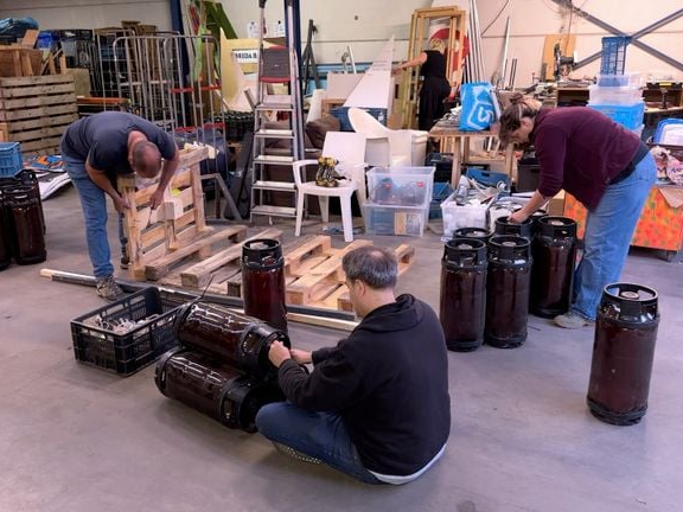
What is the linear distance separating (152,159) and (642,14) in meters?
7.42

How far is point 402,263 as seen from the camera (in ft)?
16.7

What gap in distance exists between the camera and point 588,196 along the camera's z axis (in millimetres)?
3771

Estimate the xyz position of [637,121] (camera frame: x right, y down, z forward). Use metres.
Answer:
(2.50, -1.14, 5.78)

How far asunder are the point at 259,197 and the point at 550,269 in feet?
11.1

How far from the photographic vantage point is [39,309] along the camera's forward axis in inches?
172

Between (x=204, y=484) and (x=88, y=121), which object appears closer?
(x=204, y=484)

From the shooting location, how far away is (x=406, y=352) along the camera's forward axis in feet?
7.33

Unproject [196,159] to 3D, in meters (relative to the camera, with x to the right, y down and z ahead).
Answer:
(-1.15, -0.77, 5.28)

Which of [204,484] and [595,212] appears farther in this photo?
[595,212]

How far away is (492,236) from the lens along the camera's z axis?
3.83 metres

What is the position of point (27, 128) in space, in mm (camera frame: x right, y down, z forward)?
(-4380, -1780, 9210)

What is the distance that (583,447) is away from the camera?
9.25 feet

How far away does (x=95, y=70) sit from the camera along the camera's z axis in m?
11.9

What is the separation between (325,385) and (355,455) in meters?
0.36

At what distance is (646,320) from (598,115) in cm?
133

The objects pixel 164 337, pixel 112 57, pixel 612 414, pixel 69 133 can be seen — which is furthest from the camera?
pixel 112 57

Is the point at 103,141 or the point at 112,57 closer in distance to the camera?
the point at 103,141

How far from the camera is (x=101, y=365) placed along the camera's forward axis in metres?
3.53

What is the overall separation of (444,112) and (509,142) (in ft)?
16.5

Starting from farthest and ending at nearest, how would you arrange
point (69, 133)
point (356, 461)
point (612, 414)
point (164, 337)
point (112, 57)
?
point (112, 57)
point (69, 133)
point (164, 337)
point (612, 414)
point (356, 461)

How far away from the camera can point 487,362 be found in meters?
3.57

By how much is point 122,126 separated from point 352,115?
332cm
